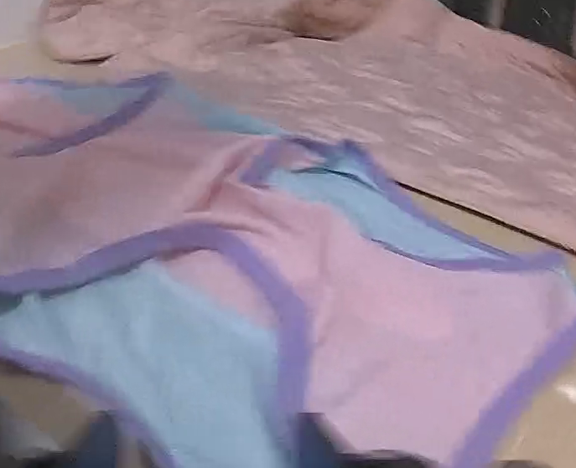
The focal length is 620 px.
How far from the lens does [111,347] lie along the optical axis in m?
0.231

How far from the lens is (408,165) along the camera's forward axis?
1.396 feet

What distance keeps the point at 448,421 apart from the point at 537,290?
0.116 metres

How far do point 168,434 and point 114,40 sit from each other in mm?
561

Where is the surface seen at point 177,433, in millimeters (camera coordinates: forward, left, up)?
(200, 36, -67)

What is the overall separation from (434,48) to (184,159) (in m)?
0.572

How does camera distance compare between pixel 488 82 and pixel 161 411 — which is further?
pixel 488 82

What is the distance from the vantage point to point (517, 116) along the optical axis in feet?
1.973

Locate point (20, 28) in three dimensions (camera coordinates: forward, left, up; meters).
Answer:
(0.670, 0.312, 0.252)

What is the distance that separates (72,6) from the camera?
709 mm

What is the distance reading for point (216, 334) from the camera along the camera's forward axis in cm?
24.4

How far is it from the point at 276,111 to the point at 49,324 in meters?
0.294

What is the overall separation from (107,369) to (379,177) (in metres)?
0.228

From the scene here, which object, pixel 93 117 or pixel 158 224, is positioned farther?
pixel 93 117

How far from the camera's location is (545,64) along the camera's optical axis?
31.30 inches

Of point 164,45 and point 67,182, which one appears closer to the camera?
point 67,182

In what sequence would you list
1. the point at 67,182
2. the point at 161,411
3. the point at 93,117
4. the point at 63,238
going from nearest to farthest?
the point at 161,411 → the point at 63,238 → the point at 67,182 → the point at 93,117

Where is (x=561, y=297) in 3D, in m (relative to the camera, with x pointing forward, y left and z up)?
(0.303, -0.143, -0.031)

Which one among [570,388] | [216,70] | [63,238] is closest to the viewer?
[570,388]

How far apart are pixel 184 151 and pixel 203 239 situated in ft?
0.369

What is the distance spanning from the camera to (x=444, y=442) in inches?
8.41

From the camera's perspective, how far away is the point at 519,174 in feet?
1.478

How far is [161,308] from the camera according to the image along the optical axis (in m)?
0.254
